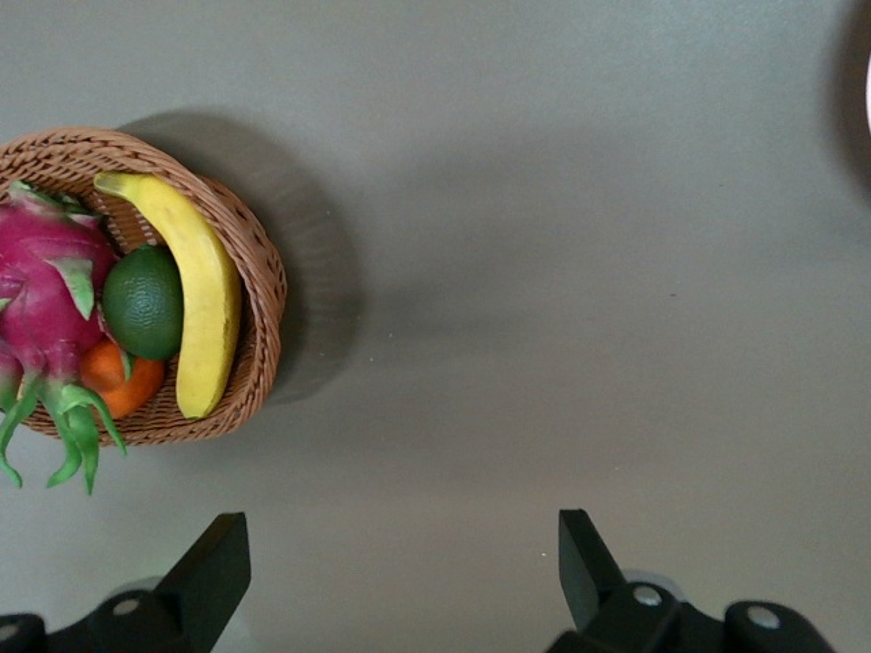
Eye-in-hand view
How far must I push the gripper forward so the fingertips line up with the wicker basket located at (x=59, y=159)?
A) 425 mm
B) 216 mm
B
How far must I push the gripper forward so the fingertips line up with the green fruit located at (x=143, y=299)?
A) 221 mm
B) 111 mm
A
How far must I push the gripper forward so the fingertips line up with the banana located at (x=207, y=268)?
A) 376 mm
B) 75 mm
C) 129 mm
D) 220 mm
D
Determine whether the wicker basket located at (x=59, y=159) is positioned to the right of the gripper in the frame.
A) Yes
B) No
B
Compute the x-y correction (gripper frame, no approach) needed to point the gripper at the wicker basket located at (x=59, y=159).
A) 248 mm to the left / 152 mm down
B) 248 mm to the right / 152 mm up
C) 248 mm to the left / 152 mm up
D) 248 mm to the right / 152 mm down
C
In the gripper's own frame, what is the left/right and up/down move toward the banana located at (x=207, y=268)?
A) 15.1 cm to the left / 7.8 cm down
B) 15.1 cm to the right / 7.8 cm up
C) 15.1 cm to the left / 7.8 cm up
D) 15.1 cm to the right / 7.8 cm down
C
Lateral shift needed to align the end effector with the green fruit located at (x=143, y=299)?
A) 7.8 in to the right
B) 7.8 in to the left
B
